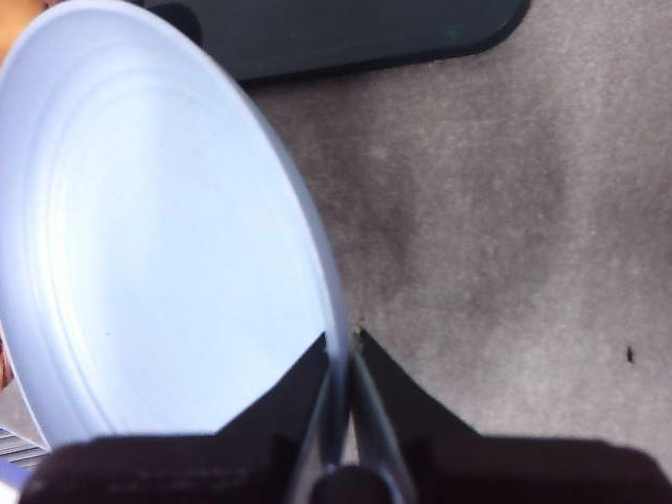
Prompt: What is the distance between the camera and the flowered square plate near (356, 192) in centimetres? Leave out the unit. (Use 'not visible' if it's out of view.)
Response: not visible

Prompt: For this image, determine the depth of the tabletop near (505, 231). Use centimetres. Leave out the unit. (Use 'not visible' if it's out of view.)
Response: 19.8

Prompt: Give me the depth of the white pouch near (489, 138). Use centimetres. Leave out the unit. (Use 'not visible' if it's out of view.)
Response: not visible

Prompt: What depth would a depth sensor at the camera report for point (550, 189) in centimetres? Leave out the unit.
Response: 19.0

Prompt: Work out how far point (505, 210) is from point (283, 258). Use centimetres. Leave out the unit.
Response: 10.4

Prompt: Check whether the camera can see a blue plate. Return a boolean.
Response: True

